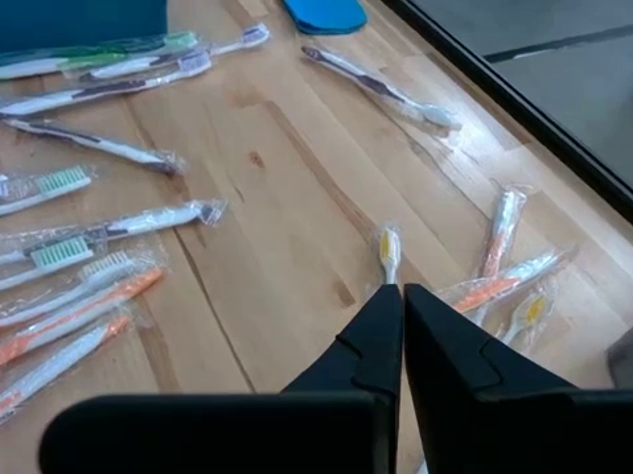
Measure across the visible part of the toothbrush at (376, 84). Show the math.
Real span ≈ 19.3 cm
Endpoints: (301, 47), (461, 127)
Span in the image = √((461 - 301)² + (127 - 47)²) = 179 px
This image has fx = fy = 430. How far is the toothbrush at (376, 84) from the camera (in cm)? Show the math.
Distance from the camera = focal length · real span / span in the image = 430 · 19.3 / 179 = 46.4 cm
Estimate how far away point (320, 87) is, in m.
0.440
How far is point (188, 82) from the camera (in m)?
0.408
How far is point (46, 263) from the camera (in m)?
0.267
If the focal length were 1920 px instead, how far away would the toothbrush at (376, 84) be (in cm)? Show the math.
Distance from the camera = focal length · real span / span in the image = 1920 · 19.3 / 179 = 207.0 cm
